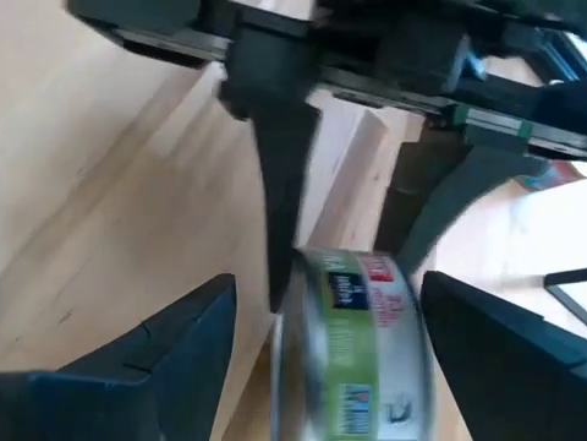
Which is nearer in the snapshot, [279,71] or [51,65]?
[279,71]

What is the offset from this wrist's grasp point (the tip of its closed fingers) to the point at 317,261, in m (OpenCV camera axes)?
(-0.005, -0.007, 0.002)

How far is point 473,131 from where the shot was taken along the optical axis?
11.5 centimetres

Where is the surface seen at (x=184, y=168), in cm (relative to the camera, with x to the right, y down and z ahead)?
(-4.8, -2.3, 17.6)

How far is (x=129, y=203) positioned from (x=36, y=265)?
0.128 feet

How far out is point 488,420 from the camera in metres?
0.08

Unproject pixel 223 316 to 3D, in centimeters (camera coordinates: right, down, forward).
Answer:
(-1.6, 2.2, 9.1)

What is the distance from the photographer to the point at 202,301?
8.5 cm

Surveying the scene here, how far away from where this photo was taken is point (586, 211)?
0.39m

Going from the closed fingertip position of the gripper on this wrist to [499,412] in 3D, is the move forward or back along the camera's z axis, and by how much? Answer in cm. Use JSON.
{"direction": "back", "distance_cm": 3.6}

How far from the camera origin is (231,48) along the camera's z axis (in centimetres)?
10.2

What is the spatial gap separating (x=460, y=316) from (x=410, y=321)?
0.057ft

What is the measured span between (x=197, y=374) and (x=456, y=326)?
2.20 inches

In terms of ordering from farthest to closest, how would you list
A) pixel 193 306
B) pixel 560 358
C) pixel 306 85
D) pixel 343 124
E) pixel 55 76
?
pixel 343 124 > pixel 55 76 > pixel 306 85 > pixel 193 306 > pixel 560 358

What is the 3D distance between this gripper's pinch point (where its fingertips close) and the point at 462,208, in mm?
51

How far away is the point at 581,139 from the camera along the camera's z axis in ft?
0.37

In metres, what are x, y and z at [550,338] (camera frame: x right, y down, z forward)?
(0.044, 0.020, 0.067)

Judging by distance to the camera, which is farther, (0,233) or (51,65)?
(51,65)

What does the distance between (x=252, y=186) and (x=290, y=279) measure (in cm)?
7.5

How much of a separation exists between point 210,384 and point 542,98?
0.403 ft

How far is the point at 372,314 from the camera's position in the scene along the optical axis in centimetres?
10.0

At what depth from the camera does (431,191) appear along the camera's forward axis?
0.413 feet

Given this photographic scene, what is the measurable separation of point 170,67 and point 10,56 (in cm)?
6.2

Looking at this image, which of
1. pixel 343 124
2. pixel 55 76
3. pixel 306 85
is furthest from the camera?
pixel 343 124

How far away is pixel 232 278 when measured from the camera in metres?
0.10

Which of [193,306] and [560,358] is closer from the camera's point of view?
[560,358]

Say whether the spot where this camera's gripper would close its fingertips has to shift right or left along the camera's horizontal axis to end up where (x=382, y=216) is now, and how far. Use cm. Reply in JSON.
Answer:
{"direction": "right", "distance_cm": 2.1}
